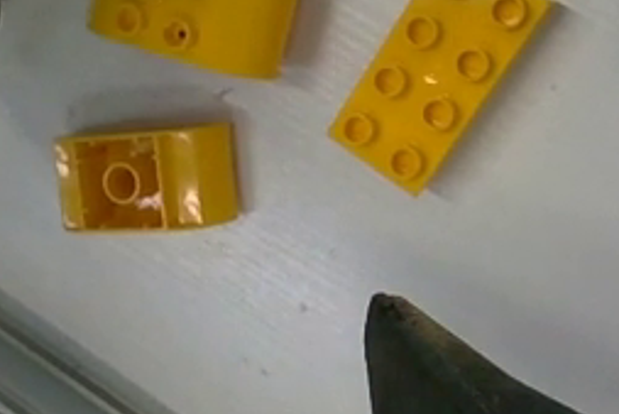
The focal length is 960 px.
Before I do anything, I need to know how wide the yellow brick at x=143, y=182 is. Give it in inches. Digits only. -> 1.2
From the camera, how far is the yellow lego at x=187, y=3? Give it in inches. Digits only. -> 10.5
So how long's the yellow brick at x=143, y=182? Give it in inches. Digits only. -> 2.3
